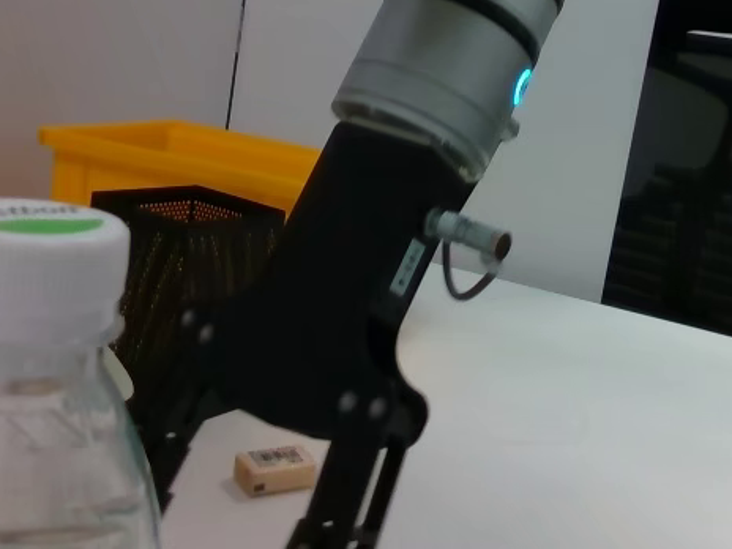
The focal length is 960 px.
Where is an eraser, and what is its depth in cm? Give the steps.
Position in the image: (262, 470)
Endpoints: (271, 448), (278, 493)
Span in pixels = √((278 - 271)² + (493 - 448)²) = 46 px
Physical span ≈ 2.1 cm
Depth = focal length · physical span / span in pixels = 960 · 2.1 / 46 = 43.8 cm
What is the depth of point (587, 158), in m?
0.906
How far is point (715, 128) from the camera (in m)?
1.813
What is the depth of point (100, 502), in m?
0.163
